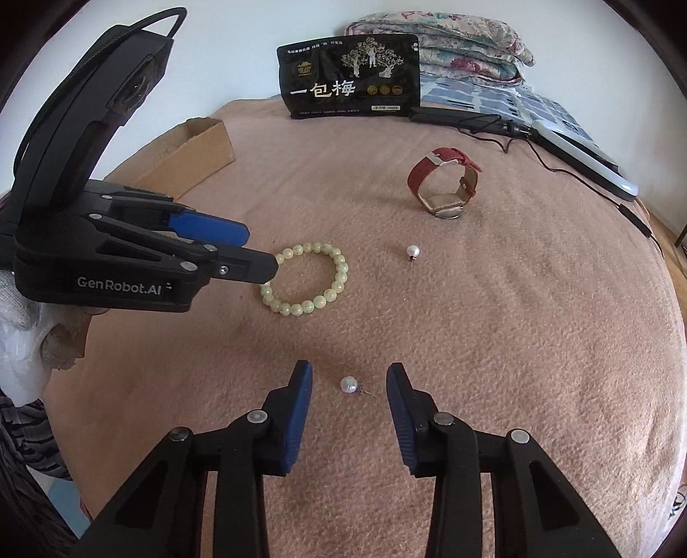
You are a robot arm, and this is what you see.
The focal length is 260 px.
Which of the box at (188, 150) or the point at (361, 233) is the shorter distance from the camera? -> That would be the point at (361, 233).
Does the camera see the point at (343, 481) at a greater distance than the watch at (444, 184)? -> no
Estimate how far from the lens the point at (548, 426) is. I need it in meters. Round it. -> I'd say 0.10m.
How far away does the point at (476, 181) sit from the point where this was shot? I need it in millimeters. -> It's about 181mm away.
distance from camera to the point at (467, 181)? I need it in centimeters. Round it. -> It's about 19cm away.
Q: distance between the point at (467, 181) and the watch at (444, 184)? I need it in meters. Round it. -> Straight line: 0.04m.
